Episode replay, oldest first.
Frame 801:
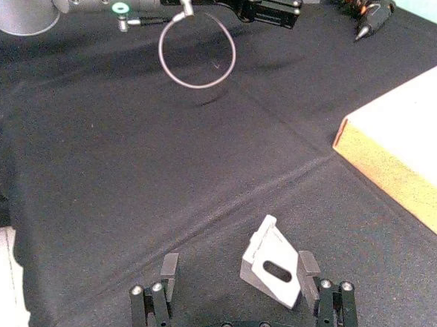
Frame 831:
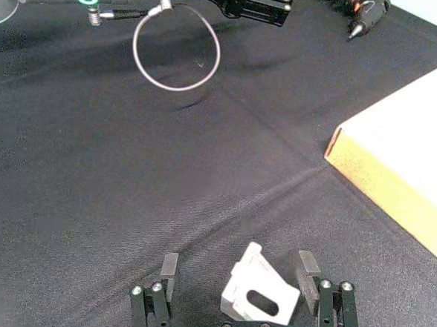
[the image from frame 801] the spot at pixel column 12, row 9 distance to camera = 22.4 cm
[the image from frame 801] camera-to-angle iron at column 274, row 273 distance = 20.6 cm
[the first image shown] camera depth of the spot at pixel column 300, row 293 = 20.0 cm
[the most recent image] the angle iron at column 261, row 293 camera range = 18.7 cm
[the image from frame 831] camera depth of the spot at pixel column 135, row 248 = 20.6 cm
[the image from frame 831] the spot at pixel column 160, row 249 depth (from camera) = 20.6 cm
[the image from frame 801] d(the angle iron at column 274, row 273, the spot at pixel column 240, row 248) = 3.1 cm
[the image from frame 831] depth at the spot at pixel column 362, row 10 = 39.5 cm
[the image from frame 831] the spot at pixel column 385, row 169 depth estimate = 21.2 cm
